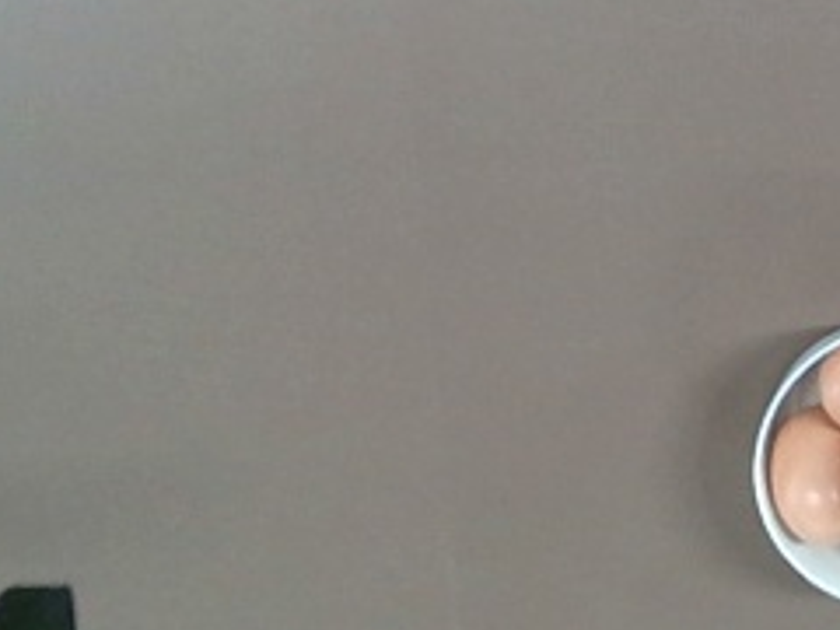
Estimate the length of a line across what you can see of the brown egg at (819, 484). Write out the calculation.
Real span ≈ 5.0 cm
Endpoints: (819, 414), (819, 544)
Apparent span = 544 − 414 = 130 px
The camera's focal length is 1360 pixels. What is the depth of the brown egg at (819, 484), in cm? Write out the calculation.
Depth = focal length × real span ÷ apparent span = 1360 × 5.0 ÷ 130 = 52.3 cm
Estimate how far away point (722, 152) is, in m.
0.558
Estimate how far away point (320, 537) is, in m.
0.585
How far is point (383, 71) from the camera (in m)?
0.558
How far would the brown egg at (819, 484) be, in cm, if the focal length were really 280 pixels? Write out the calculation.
Depth = focal length × real span ÷ apparent span = 280 × 5.0 ÷ 130 = 10.8 cm
